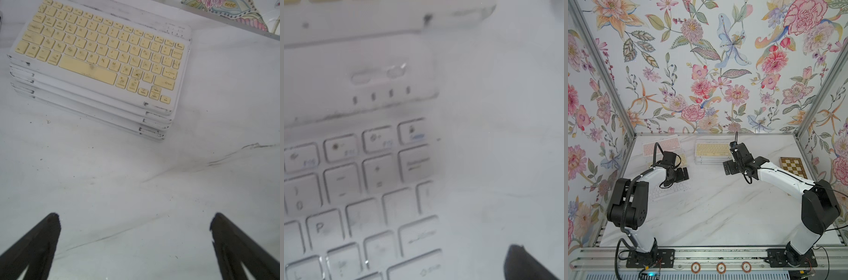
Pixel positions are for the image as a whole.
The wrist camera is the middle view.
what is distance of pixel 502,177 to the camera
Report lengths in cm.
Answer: 15.1 cm
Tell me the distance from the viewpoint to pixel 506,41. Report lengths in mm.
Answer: 136 mm
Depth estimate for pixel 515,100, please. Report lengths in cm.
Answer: 14.5 cm
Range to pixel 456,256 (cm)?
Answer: 14.7 cm
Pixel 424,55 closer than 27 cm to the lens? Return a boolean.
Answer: true
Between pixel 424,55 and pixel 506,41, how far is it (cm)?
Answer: 4.6 cm
